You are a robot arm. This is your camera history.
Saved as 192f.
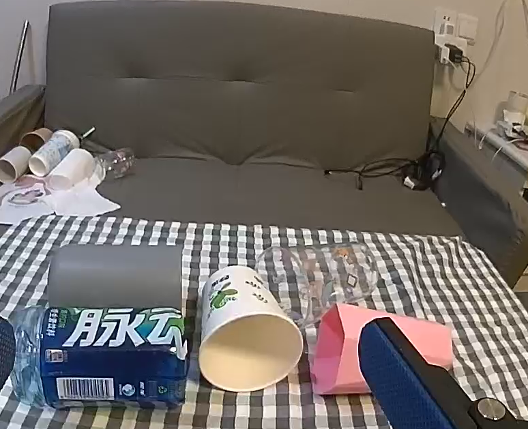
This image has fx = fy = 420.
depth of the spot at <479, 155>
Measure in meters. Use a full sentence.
The camera sees the spot at <479, 155> at a depth of 1.040 m.
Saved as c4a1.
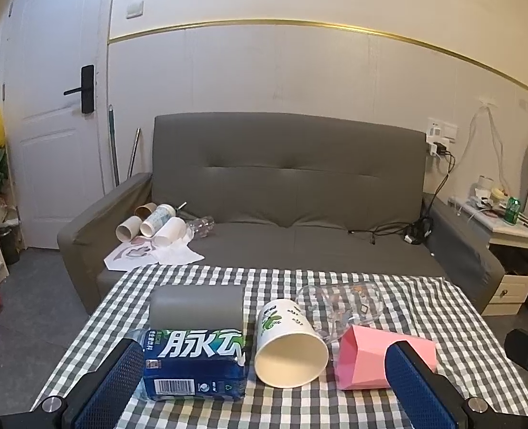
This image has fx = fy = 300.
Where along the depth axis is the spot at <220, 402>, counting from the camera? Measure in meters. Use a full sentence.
The z-distance from the camera to the spot at <220, 402> is 0.236 m.
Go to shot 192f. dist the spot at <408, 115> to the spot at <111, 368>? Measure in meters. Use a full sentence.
Between the spot at <408, 115> and the spot at <111, 368>, the distance is 1.148 m.
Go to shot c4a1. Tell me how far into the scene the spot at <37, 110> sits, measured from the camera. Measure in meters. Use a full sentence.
Measured from the camera, the spot at <37, 110> is 1.237 m away.
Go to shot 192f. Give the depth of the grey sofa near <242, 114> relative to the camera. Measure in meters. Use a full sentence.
The depth at the grey sofa near <242, 114> is 1.136 m.
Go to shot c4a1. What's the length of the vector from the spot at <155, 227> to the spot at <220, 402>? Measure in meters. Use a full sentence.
A straight line from the spot at <155, 227> to the spot at <220, 402> would be 0.867 m long.
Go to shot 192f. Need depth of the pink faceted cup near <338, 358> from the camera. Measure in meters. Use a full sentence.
The pink faceted cup near <338, 358> appears at a camera distance of 0.267 m.
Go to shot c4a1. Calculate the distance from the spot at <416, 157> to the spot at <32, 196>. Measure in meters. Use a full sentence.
The straight-line distance between the spot at <416, 157> and the spot at <32, 196> is 2.097 m.
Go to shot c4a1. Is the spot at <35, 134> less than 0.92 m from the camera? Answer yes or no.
No
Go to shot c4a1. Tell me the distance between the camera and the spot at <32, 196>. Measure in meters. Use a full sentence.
The depth of the spot at <32, 196> is 1.425 m.
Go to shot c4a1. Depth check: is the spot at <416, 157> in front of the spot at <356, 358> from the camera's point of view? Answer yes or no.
No
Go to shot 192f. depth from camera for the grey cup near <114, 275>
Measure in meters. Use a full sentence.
The grey cup near <114, 275> lies at roughly 0.285 m from the camera.
